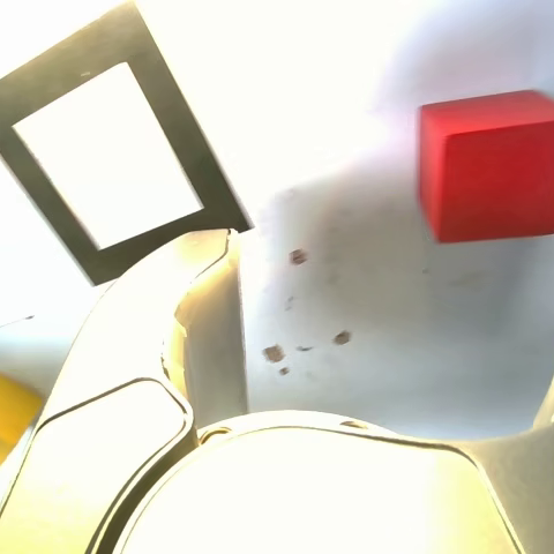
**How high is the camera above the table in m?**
The camera is 0.19 metres above the table.

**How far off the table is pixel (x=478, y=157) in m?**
Pixel (x=478, y=157) is 0.04 metres above the table.

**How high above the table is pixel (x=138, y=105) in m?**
Relative to the table, the height of pixel (x=138, y=105) is 0.00 metres.

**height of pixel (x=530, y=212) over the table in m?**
Measured up from the table, pixel (x=530, y=212) is at 0.04 metres.

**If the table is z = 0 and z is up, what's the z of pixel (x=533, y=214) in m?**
Measured up from the table, pixel (x=533, y=214) is at 0.04 metres.

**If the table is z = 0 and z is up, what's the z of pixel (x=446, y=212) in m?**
Relative to the table, the height of pixel (x=446, y=212) is 0.04 metres.

